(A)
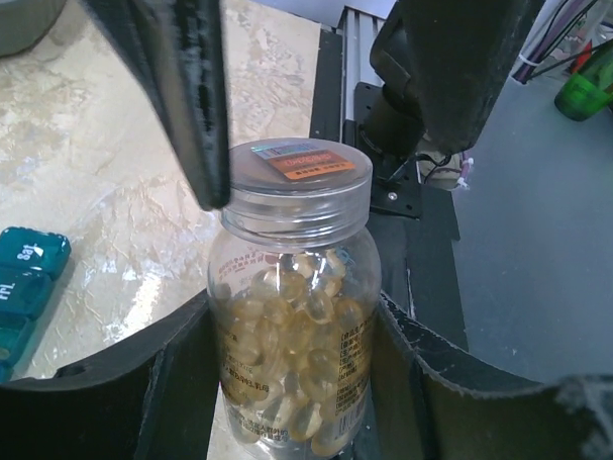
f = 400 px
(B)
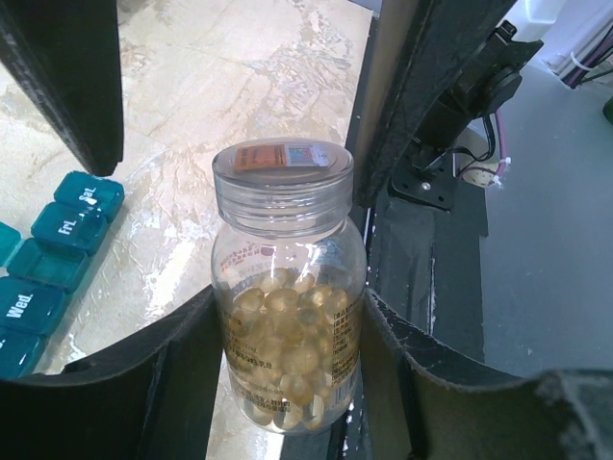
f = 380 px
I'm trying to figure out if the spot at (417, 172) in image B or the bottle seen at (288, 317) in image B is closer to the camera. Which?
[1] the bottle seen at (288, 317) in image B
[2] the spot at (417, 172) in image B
1
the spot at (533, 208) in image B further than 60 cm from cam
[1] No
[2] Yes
1
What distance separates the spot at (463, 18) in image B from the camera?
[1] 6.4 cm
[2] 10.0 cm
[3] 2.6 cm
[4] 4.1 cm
1
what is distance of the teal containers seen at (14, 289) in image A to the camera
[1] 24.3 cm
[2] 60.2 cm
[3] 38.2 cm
1
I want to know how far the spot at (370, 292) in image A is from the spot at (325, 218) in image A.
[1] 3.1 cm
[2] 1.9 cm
1
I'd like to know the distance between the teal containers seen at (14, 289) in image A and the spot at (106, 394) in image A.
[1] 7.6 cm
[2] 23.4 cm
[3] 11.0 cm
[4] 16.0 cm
2
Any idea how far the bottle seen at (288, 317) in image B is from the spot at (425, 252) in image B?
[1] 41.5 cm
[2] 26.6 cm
2
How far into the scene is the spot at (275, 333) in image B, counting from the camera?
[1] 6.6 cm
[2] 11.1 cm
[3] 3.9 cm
2
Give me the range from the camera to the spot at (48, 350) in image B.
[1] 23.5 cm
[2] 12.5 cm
1
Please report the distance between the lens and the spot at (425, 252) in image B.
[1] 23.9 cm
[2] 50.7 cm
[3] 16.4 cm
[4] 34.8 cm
4
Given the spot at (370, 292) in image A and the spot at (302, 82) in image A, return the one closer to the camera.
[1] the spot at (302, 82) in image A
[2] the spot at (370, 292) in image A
2
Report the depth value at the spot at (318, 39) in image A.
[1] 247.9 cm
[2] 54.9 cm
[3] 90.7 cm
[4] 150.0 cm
2
